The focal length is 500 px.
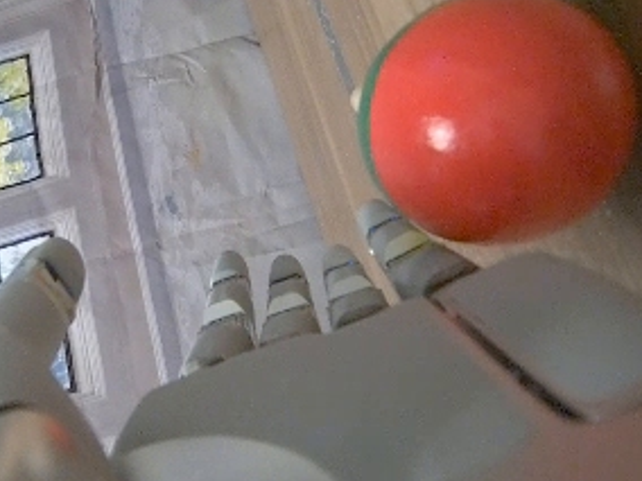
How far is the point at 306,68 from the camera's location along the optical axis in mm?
427

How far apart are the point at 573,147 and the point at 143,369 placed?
482mm

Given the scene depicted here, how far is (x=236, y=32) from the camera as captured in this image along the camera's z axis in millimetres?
619

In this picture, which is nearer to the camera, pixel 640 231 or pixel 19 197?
pixel 640 231

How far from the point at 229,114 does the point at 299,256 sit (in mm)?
180

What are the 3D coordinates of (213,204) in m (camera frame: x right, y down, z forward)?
(-0.126, -0.038, 0.566)

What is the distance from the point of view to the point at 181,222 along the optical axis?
1.818ft

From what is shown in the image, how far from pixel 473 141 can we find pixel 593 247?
0.224 feet

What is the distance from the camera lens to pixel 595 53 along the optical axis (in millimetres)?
118

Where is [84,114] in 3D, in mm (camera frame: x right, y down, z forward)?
(-290, -143, 566)

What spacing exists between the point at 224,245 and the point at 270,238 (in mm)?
51

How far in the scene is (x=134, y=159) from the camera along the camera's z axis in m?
0.561

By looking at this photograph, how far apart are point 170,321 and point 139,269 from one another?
0.065 meters

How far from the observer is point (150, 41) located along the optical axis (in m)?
0.600

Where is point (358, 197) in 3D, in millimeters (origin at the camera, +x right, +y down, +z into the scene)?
(23, -30, 385)

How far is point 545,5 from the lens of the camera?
12.0 cm

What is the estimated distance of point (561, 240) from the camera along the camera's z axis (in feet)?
0.582

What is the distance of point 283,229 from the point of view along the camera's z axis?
573 millimetres
